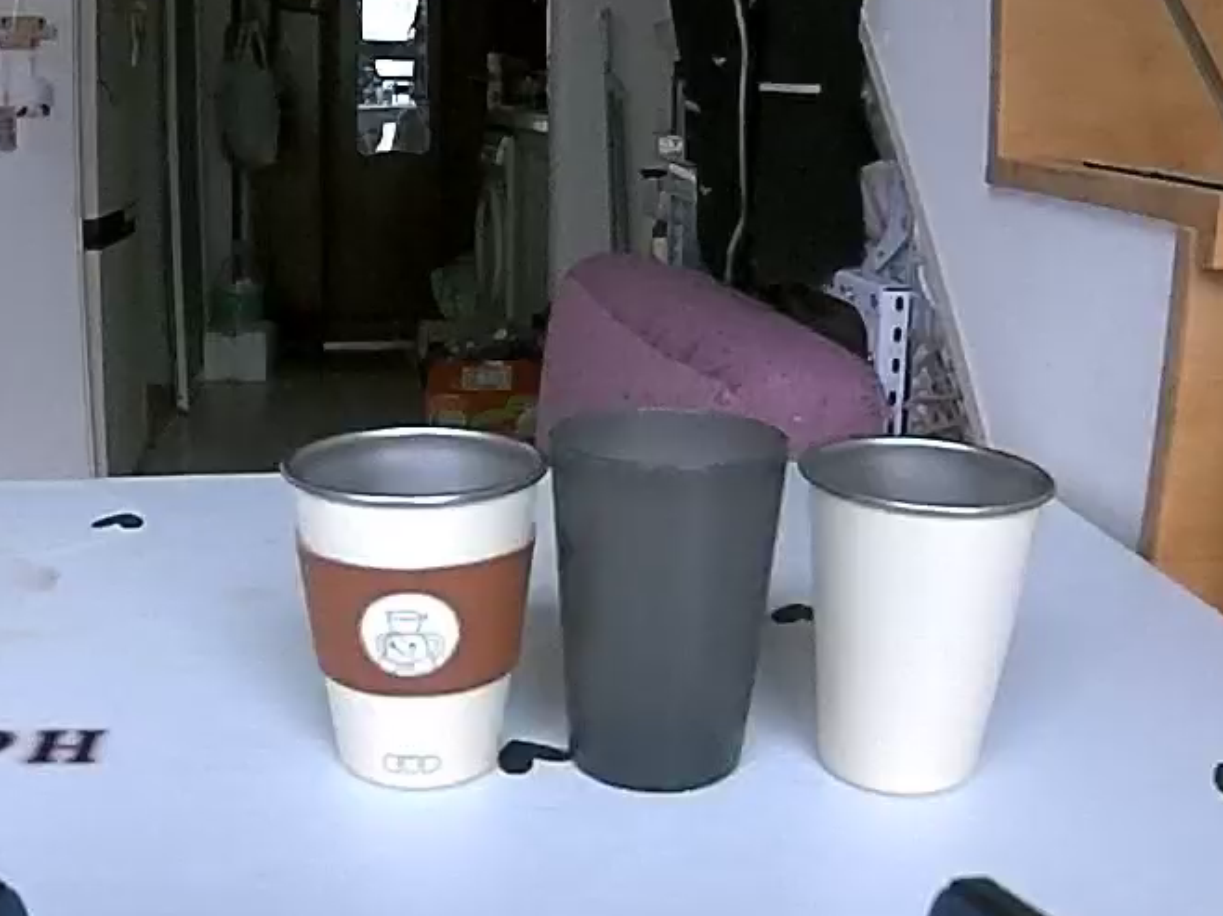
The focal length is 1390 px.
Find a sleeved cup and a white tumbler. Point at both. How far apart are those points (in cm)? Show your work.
Sleeved cup: pixel (415, 630), depth ≈ 40.8 cm
White tumbler: pixel (915, 606), depth ≈ 40.0 cm
Offset across the image ≈ 14.9 cm
Depth offset = 40.8 - 40.0 = 0.8 cm
Straight-line distance = √(offset across the image² + depth offset²) = √(14.9² + 0.8²) = 14.9 cm
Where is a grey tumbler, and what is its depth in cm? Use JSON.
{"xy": [668, 621], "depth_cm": 41.3}
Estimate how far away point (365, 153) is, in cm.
455.7
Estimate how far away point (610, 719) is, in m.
0.432
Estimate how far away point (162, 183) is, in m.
3.567
